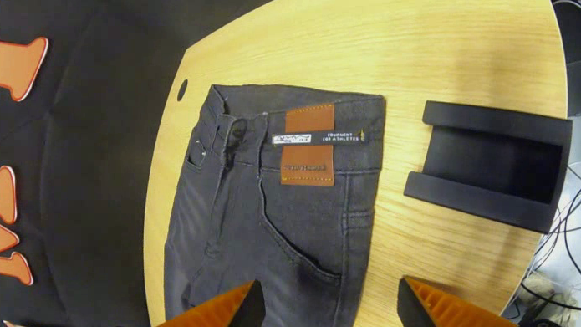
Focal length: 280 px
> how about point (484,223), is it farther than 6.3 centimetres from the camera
yes
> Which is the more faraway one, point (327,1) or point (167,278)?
point (167,278)
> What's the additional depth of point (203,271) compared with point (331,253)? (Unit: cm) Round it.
12 centimetres
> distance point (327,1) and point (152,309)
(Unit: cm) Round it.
94 centimetres
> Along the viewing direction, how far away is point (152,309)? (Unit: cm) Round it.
63 centimetres
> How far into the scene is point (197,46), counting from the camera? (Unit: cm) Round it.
61 centimetres
